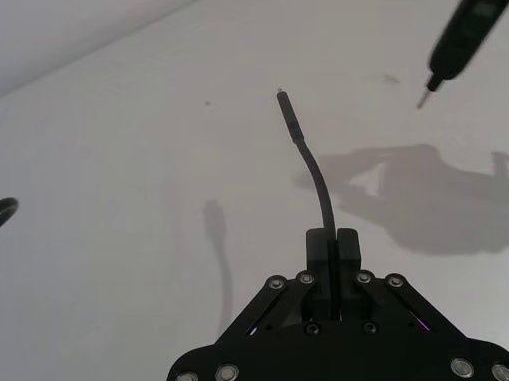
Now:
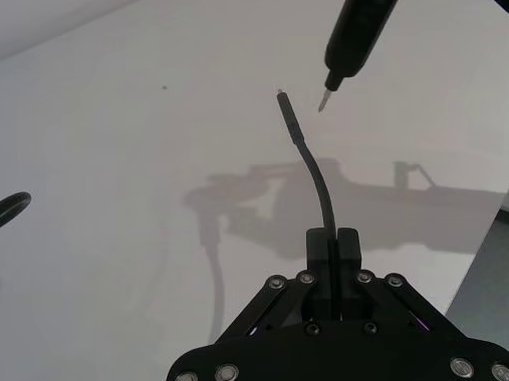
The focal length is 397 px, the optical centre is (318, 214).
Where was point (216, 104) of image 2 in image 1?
[263, 118]
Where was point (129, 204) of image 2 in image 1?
[183, 230]
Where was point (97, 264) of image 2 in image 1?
[154, 298]
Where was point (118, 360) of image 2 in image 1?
out of view
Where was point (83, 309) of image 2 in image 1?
[143, 351]
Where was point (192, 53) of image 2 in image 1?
[232, 65]
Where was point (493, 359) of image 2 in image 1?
on the gripper
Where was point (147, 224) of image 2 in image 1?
[204, 252]
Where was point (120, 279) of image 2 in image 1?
[181, 315]
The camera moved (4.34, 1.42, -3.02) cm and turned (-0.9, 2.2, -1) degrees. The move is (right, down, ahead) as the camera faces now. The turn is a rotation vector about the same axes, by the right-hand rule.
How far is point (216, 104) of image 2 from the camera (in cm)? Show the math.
In image 1: (263, 118)
Lens distortion: small
Corrected for the turn = (263, 118) rotated by (0.9, -2.2, 1) degrees = (249, 110)
Shift in x = 249 - 216 = 33 px
Pixels from centre = 249 - 318 = -69 px
Depth = (focal length * move right - pixels from centre * move ahead) / shift = (397 * 4.34 - (-69) * (-3.02)) / 33 = (1722.98 - 208.38) / 33 = 1514.6 / 33 = 45.9 cm
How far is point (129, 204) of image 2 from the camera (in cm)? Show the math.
In image 1: (183, 230)
Lens distortion: small
Corrected for the turn = (183, 230) rotated by (0.9, -2.2, 1) degrees = (166, 221)
Shift in x = 166 - 129 = 37 px
Pixels from centre = 166 - 318 = -152 px
Depth = (focal length * move right - pixels from centre * move ahead) / shift = (397 * 4.34 - (-152) * (-3.02)) / 37 = (1722.98 - 459.04) / 37 = 1263.94 / 37 = 34.2 cm
